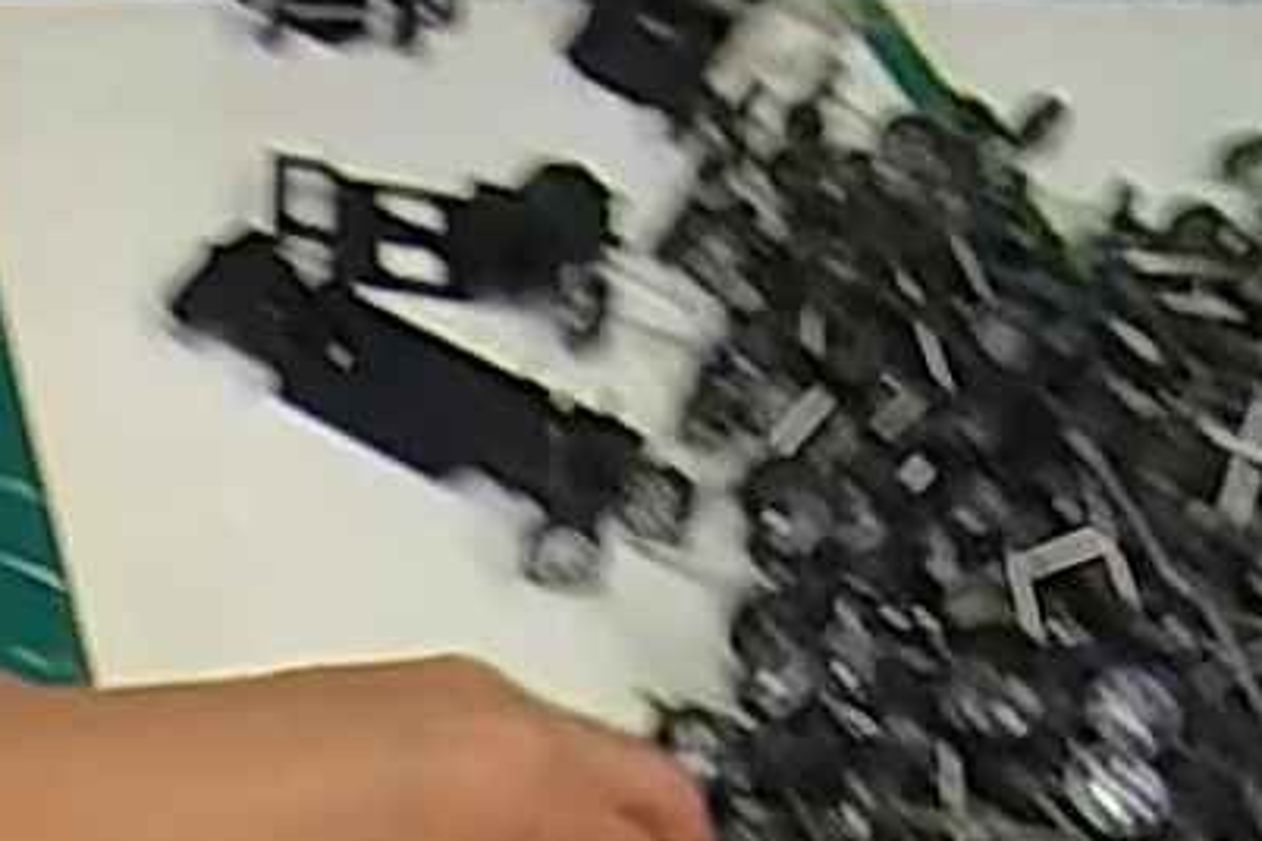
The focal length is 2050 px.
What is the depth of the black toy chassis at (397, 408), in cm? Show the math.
Edges: (229, 237), (665, 541)
Actual size ≈ 13.5 cm
Size in pixels = √((665 - 229)² + (541 - 237)²) = 532 px
Distance from the camera = focal length × actual size / size in pixels = 2050 × 13.5 / 532 = 52.0 cm
